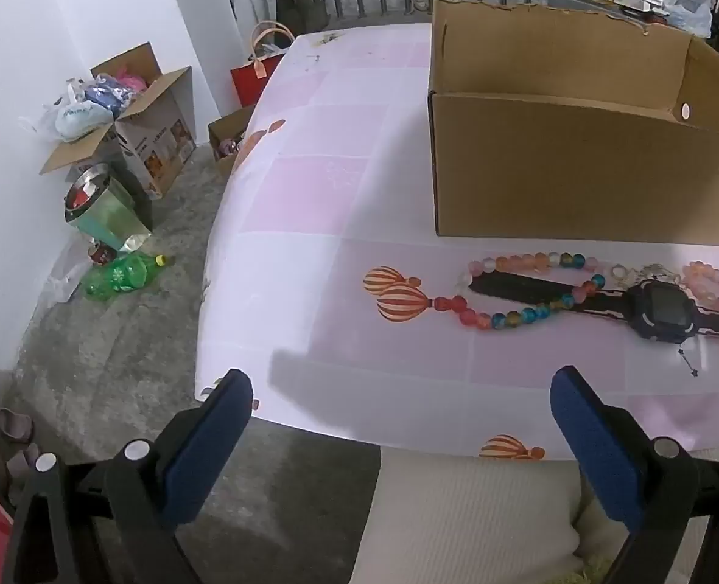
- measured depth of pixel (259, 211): 32 cm
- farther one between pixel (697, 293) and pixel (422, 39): Pixel (422, 39)
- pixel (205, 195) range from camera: 111 cm
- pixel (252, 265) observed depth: 29 cm
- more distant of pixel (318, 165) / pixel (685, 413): Pixel (318, 165)
